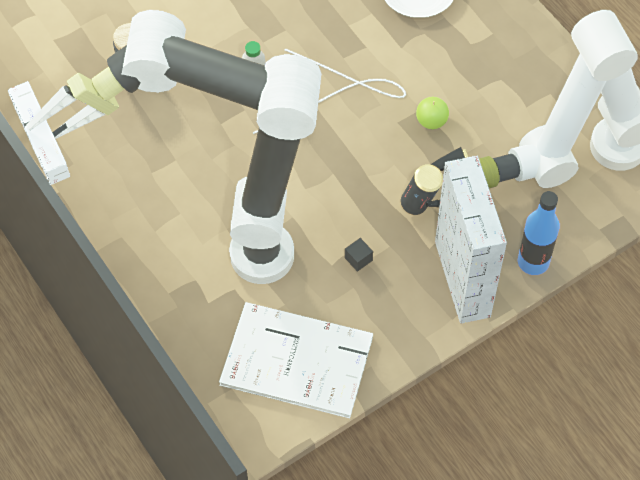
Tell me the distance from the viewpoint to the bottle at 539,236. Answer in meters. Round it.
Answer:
Looking through the camera, the bottle at 539,236 is about 2.7 meters away.
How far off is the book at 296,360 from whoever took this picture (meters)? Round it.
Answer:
From where the picture was taken, the book at 296,360 is about 2.7 meters away.
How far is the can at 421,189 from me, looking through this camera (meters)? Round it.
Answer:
The camera sees the can at 421,189 at a depth of 2.7 meters.
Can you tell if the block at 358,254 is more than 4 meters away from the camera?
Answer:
no
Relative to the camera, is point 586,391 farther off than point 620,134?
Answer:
yes
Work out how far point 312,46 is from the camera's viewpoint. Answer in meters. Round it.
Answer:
Looking through the camera, point 312,46 is about 3.1 meters away.
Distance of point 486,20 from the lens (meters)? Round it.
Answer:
The scene depth at point 486,20 is 3.1 meters.
